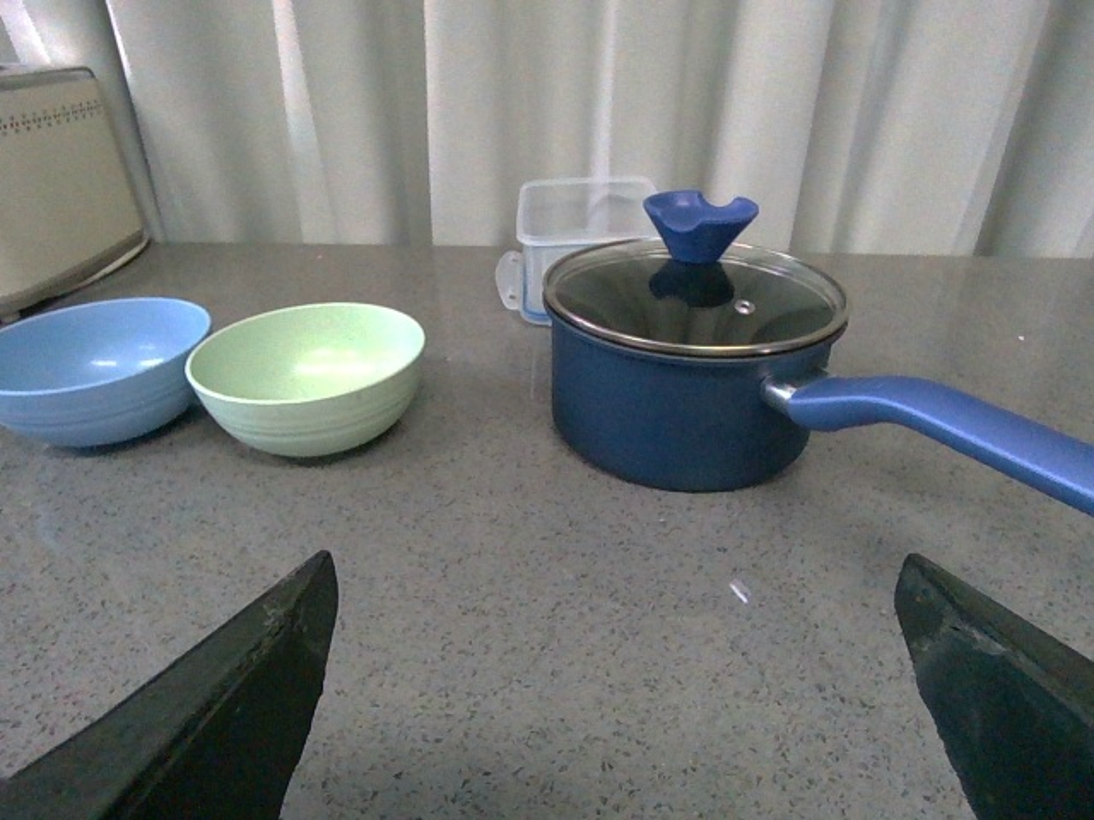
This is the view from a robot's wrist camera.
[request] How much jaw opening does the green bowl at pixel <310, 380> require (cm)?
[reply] 11.5 centimetres
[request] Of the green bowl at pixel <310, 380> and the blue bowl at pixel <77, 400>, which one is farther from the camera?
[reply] The green bowl
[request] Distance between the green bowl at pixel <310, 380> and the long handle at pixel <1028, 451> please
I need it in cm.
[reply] 39.0 centimetres
